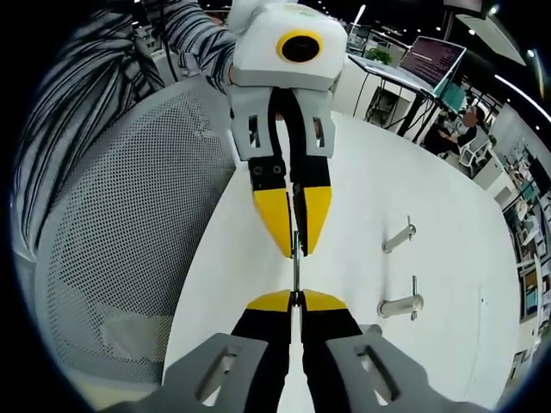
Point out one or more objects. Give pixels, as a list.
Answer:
- cotter pin (295, 267)

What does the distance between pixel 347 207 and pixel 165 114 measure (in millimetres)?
294

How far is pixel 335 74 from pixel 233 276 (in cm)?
22.1

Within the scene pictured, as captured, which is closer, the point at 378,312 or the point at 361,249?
the point at 378,312

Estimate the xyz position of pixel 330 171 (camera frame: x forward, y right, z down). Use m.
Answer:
(0.308, 0.076, -0.068)

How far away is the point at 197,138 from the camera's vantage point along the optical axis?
226 mm

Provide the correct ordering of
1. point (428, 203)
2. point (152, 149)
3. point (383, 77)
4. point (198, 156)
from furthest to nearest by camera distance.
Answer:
1. point (383, 77)
2. point (428, 203)
3. point (198, 156)
4. point (152, 149)

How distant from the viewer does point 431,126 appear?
56.82 inches

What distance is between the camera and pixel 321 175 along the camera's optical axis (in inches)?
4.83

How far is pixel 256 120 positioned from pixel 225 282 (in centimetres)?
17.1

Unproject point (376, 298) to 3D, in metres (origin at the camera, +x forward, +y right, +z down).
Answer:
(0.199, 0.118, 0.115)

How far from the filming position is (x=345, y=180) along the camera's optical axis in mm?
302

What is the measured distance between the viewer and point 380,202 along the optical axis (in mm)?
288

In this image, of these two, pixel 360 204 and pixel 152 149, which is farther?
pixel 360 204

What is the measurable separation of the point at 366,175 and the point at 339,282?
0.693 feet

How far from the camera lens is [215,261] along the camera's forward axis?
0.201m

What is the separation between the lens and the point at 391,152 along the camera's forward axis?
1.263 feet

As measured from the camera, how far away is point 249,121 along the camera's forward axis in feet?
0.372
